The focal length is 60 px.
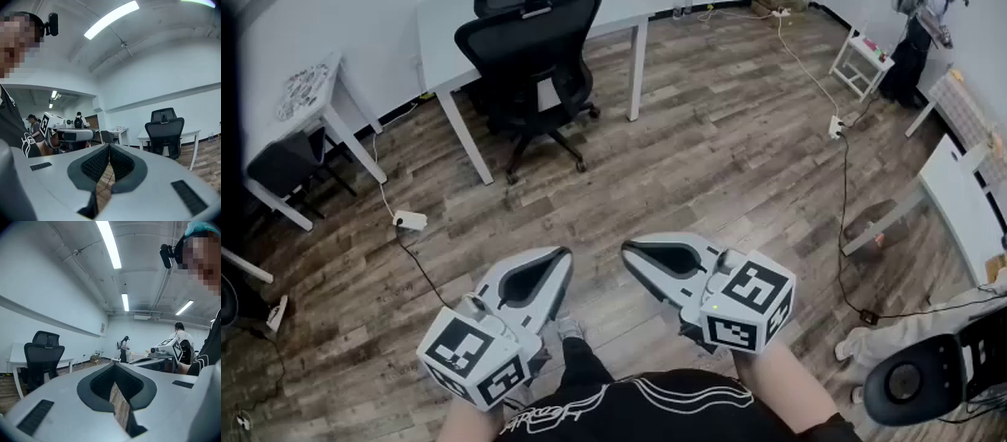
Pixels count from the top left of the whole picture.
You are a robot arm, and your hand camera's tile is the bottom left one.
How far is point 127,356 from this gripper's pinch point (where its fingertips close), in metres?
3.843

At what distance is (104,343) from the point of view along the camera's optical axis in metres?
4.237

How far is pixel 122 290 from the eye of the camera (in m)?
2.509

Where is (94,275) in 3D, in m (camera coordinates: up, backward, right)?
(1.990, -1.850, -0.569)

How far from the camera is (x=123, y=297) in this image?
2.161 m

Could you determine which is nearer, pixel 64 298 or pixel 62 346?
pixel 62 346

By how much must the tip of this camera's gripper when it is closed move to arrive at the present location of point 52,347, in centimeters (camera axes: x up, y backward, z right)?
(-13.2, -50.5, -68.8)

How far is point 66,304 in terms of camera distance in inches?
63.05

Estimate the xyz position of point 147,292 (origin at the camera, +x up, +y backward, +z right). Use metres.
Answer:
(1.674, -2.297, 1.582)

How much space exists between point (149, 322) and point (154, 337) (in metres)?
0.981

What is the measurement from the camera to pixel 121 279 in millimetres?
1981

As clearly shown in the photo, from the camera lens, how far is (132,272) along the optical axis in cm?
162.2

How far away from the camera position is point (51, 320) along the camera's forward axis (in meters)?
1.352

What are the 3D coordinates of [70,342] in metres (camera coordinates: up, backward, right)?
(-0.368, -1.974, -1.348)

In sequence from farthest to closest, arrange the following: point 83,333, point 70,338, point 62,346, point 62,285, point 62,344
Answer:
point 83,333 → point 70,338 → point 62,344 → point 62,285 → point 62,346

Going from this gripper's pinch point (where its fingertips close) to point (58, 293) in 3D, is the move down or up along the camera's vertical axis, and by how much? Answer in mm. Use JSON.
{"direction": "up", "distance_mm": 1040}

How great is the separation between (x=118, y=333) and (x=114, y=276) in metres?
3.084

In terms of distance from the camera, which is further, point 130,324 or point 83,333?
point 130,324

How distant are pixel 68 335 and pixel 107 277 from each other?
94.15 inches

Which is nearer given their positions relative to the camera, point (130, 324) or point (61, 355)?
point (61, 355)

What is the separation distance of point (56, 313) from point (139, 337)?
398.9cm

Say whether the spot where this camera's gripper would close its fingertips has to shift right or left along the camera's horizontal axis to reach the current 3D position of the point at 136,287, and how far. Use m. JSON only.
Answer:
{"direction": "right", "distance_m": 1.026}

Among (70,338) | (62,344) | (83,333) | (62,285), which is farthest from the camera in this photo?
(83,333)

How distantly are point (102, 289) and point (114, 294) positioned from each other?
0.603 meters

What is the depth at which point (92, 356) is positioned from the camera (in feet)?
10.482

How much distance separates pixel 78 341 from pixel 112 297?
246.3 cm

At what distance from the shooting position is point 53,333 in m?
0.629
